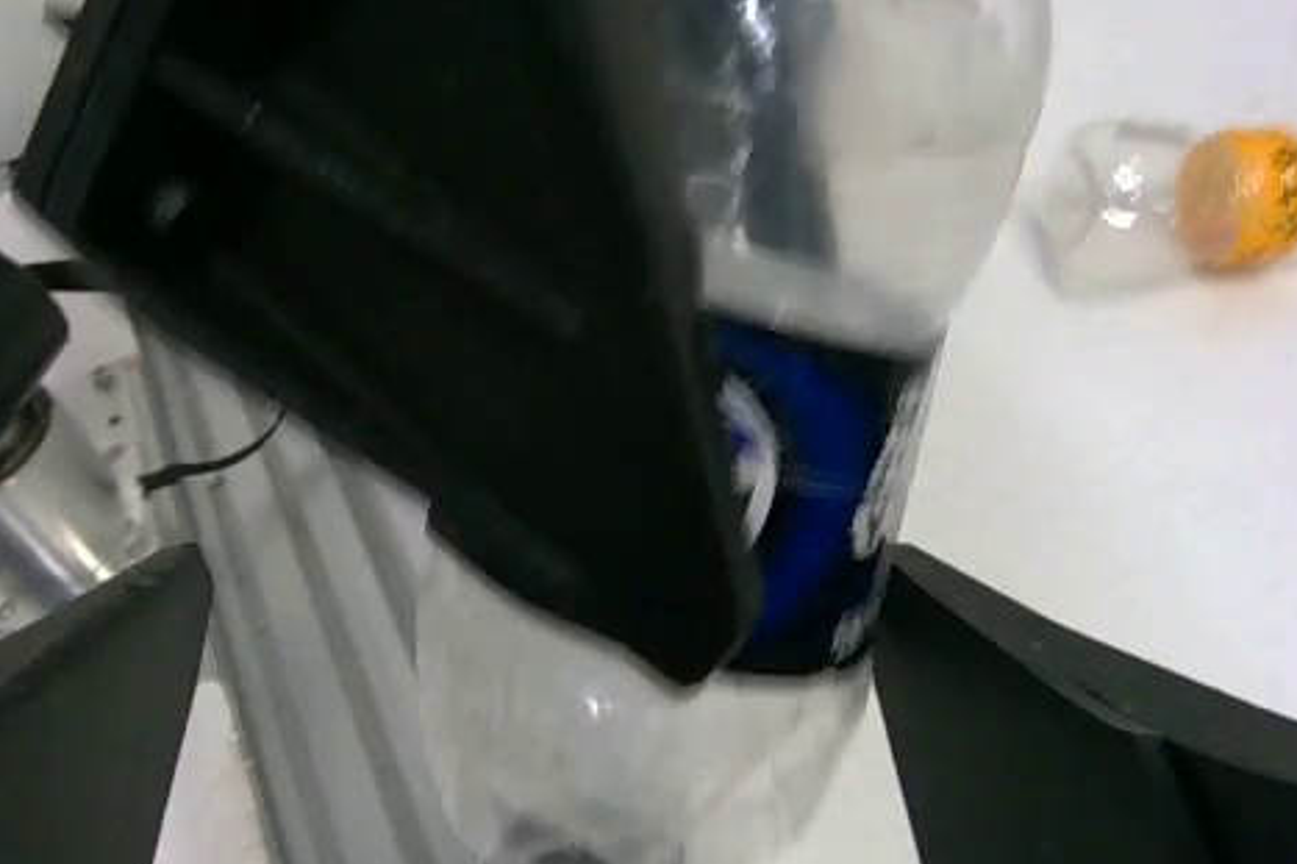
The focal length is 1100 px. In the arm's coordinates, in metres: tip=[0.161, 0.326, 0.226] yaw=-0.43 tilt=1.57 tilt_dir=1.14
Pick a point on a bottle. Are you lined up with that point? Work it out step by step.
Bottle: pixel (1151, 204)
Spot straight below the gripper: (529, 576)
Offset right in the picture ~ 0.234 m
Offset up in the picture ~ 0.308 m
Picture right, in the arm's axes = (cos(yaw), sin(yaw)) = (cos(-0.43), sin(-0.43)) = (0.909, -0.417)
Picture up, in the arm's axes = (-sin(yaw), cos(yaw)) = (0.417, 0.909)
Move = offset right * picture right + offset up * picture up = 0.234 * (0.909, -0.417) + 0.308 * (0.417, 0.909) = (0.341, 0.182) m
Target = tip + move = (0.161, 0.326) + (0.341, 0.182) = (0.502, 0.508) m
Distance to move = sqrt(0.341**2 + 0.182**2) = 0.387 m
Lined up (within 0.02 m)? 0.387 >= 0.02, so no
